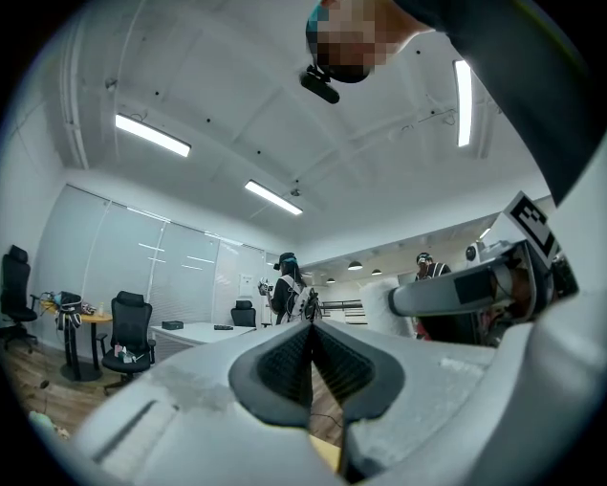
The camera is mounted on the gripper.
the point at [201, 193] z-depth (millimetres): 2387
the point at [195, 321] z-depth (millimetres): 1789
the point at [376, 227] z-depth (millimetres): 2716
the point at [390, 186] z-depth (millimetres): 2709
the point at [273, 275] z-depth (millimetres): 3243
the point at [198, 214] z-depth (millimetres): 2286
